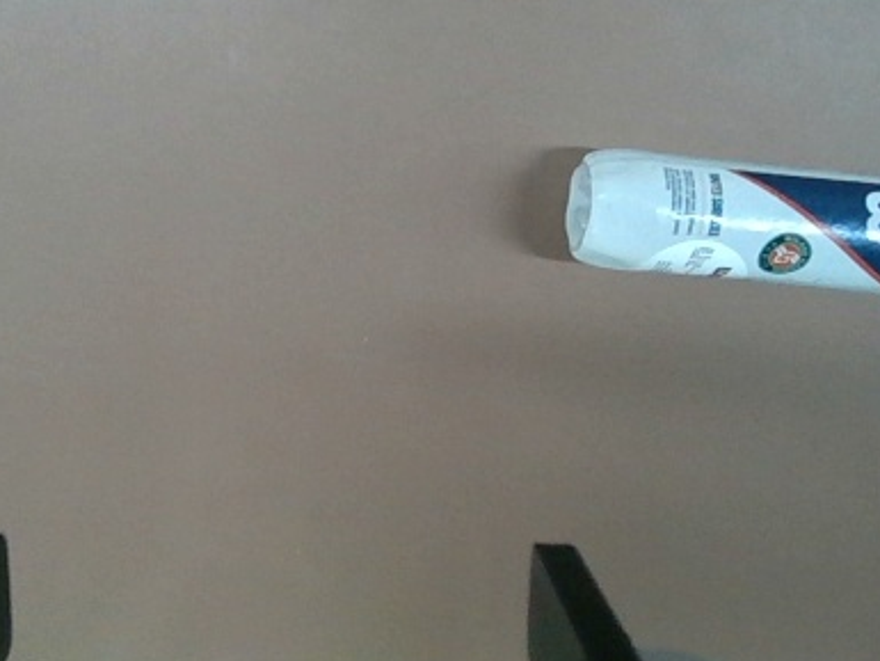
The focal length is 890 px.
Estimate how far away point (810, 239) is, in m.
0.52
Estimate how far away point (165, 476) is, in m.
0.65
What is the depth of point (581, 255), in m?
0.55
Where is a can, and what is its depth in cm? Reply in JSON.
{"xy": [648, 213], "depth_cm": 52.1}
